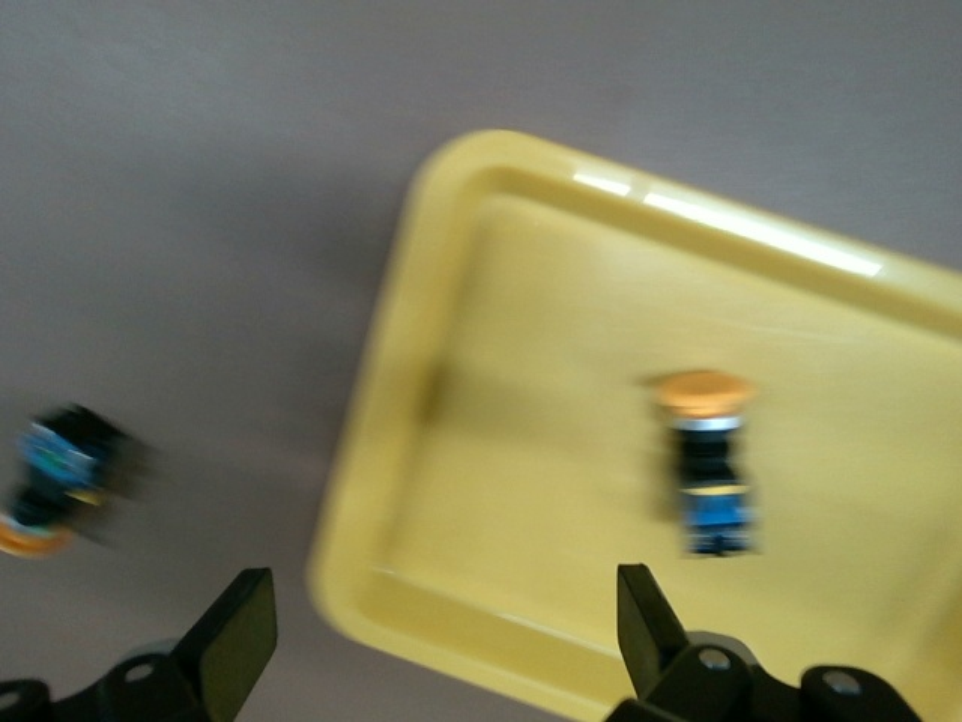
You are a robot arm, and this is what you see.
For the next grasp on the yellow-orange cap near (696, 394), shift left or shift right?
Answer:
right
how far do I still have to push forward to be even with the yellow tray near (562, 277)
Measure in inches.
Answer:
4.7 in
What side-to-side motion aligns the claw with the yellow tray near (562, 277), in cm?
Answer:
right 4.9 cm
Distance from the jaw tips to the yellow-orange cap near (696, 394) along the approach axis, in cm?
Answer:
10.1 cm
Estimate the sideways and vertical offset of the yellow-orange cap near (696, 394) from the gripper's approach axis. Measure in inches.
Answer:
right 4.2 in, then up 1.3 in
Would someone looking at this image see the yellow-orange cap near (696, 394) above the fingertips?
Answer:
yes
